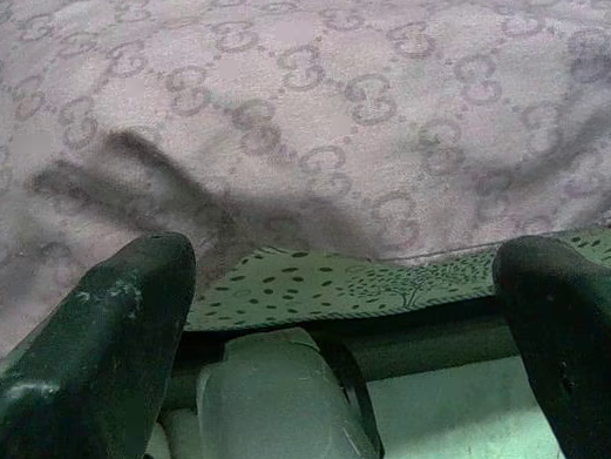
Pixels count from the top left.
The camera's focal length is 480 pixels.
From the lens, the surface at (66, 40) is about 6.2 in away.
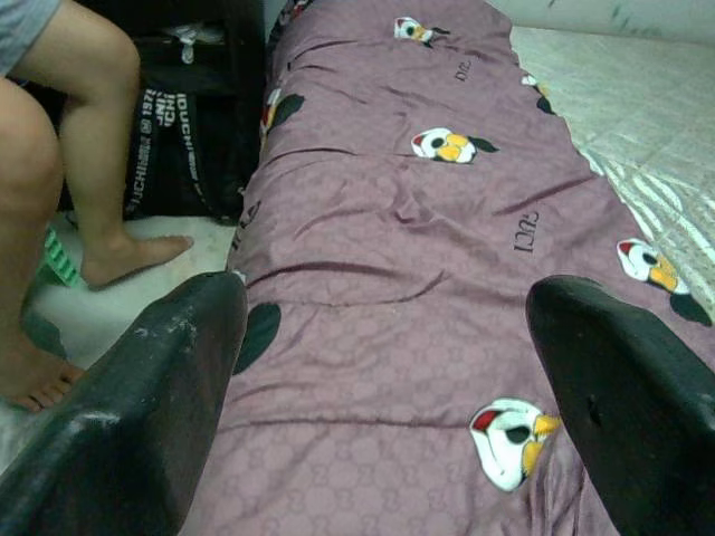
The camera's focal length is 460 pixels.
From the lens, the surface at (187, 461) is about 2.8 in away.
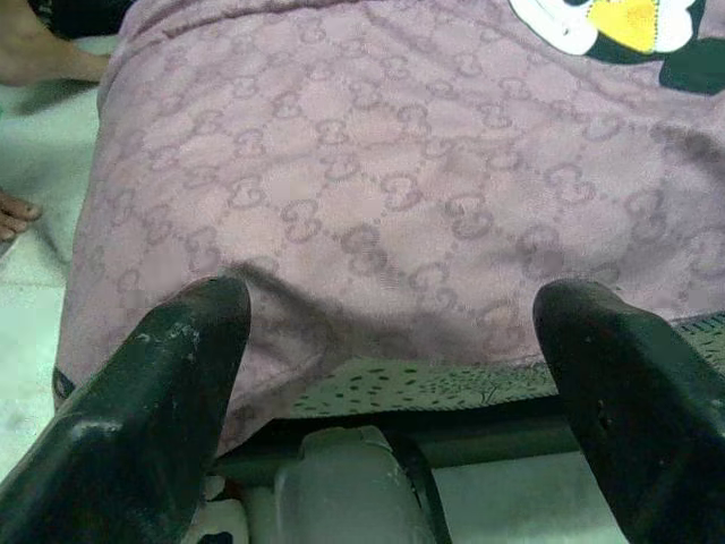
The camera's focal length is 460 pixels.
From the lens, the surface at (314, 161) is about 6.5 in away.
